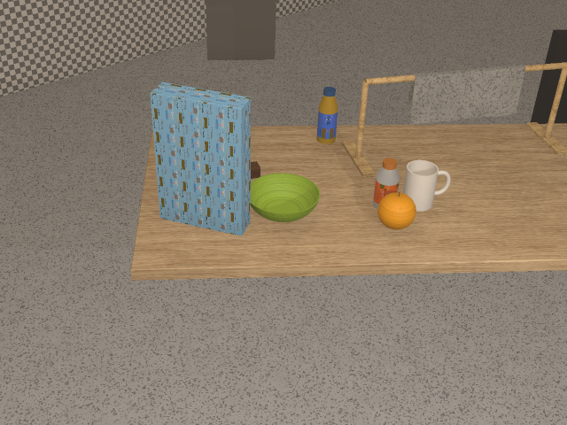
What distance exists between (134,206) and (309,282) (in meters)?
0.844

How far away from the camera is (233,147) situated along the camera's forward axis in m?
1.444

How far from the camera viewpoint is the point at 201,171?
150.1cm

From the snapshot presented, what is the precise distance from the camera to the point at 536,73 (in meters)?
4.278

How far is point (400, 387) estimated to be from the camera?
2.295 m

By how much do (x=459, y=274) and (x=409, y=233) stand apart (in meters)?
1.244

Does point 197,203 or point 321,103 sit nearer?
point 197,203

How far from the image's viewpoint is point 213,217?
1558 mm

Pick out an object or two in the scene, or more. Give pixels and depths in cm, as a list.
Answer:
- box [203, 157]: 148.0 cm
- mug [423, 183]: 161.7 cm

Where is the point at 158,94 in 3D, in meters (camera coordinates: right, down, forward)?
(-0.242, -0.229, 1.432)

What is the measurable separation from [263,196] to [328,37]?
3.177 meters

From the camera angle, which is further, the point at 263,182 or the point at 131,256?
the point at 131,256

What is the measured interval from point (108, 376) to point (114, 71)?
2.289 metres

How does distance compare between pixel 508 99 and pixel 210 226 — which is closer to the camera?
pixel 210 226

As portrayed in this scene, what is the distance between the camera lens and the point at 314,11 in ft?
16.490

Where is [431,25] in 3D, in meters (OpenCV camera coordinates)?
(0.970, -1.232, 4.871)

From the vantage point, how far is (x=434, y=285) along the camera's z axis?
8.858 feet

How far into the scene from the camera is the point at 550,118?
190.6 cm
